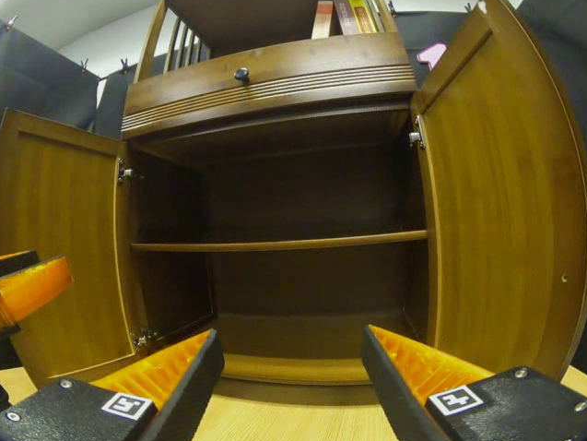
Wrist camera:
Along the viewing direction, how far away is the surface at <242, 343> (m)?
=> Maybe 0.683 m.
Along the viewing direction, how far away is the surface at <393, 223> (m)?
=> Maybe 0.763 m.
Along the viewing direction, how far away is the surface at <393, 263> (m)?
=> Maybe 0.782 m.
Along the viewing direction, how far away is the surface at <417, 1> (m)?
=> Maybe 0.873 m.
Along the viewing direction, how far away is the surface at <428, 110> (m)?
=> Maybe 0.345 m.
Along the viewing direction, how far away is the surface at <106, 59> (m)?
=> Maybe 1.582 m.
